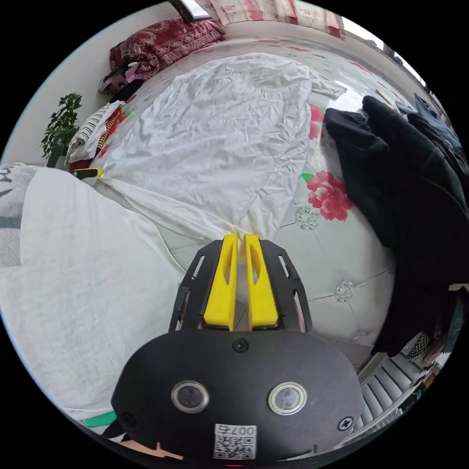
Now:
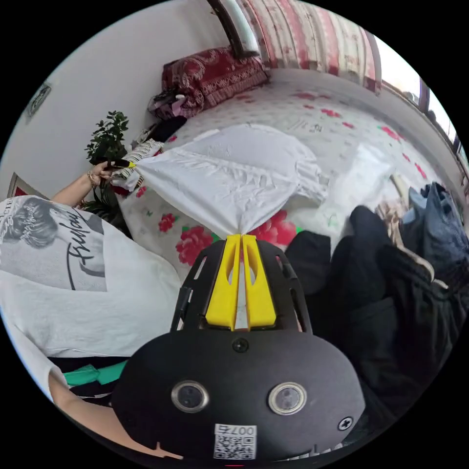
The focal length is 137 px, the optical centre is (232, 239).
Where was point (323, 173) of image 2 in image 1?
[318, 78]
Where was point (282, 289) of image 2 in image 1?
on the gripper
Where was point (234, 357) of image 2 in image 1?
on the gripper
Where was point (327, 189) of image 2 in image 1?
[330, 87]
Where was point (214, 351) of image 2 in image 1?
on the gripper
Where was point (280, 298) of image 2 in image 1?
on the gripper
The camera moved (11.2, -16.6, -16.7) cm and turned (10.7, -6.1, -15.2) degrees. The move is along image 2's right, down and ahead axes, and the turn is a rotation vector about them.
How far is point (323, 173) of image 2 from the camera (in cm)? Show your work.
In image 1: (318, 78)
Lens distortion: too large to triangulate
Depth by eye ≈ 42.1 cm
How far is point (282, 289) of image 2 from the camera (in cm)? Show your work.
In image 1: it moves with the camera, so can't triangulate
Depth by eye ≈ 7.0 cm
